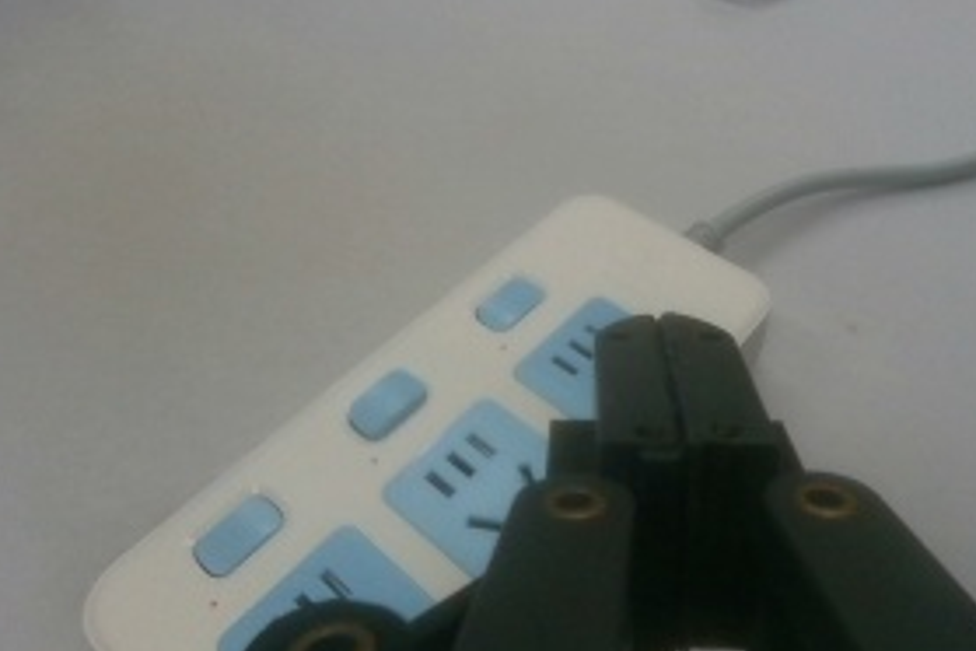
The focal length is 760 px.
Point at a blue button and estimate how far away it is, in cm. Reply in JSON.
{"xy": [393, 400], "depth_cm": 18.0}
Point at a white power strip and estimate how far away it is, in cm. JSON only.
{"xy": [358, 509], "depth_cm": 16.5}
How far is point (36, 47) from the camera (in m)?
0.33
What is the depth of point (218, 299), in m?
0.24
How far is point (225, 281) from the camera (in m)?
0.25
